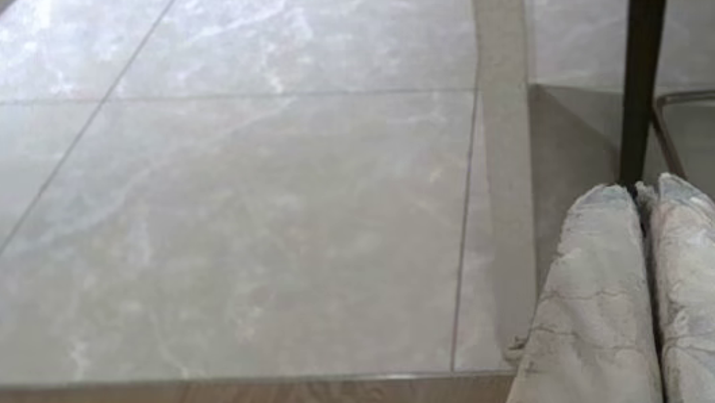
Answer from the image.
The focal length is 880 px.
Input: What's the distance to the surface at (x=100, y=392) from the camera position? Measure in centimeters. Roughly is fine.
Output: It's about 105cm away.
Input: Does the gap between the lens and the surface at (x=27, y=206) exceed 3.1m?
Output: No.
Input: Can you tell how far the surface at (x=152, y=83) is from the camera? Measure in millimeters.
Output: It's 1591mm away.
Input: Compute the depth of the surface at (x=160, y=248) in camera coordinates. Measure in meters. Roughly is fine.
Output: Its depth is about 1.23m.
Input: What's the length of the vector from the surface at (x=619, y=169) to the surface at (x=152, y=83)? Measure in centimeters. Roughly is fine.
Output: 82cm
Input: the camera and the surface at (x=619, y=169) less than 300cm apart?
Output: Yes.
